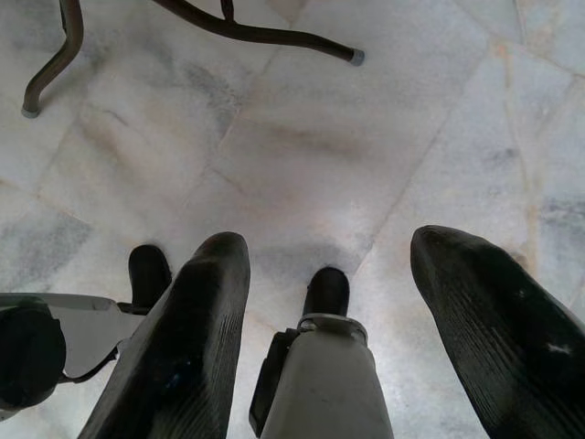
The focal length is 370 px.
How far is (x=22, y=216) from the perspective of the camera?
0.685 m

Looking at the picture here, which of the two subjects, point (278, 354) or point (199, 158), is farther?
point (199, 158)

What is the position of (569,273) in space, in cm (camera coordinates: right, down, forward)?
(45.9, 8.8, 61.7)

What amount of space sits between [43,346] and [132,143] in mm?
437

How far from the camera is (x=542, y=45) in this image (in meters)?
0.639

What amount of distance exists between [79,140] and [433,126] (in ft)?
2.108

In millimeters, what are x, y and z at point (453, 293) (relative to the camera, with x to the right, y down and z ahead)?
(33, 15, 78)

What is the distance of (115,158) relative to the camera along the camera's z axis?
67.8 cm

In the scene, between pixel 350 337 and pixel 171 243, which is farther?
pixel 171 243

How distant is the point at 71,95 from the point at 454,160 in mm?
709

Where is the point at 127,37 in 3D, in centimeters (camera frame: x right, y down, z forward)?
(-31.3, -34.2, 68.9)

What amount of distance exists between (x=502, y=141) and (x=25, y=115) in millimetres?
870

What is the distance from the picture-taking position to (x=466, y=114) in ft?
2.098

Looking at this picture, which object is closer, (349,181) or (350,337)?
(350,337)

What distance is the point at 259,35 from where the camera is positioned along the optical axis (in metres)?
0.537

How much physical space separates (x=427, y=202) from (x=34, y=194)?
0.714 m

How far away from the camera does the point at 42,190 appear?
2.249 ft

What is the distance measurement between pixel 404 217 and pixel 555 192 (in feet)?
0.835

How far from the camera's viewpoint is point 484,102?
2.095 feet

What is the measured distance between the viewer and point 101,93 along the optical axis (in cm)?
68.8

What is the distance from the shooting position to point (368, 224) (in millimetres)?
636
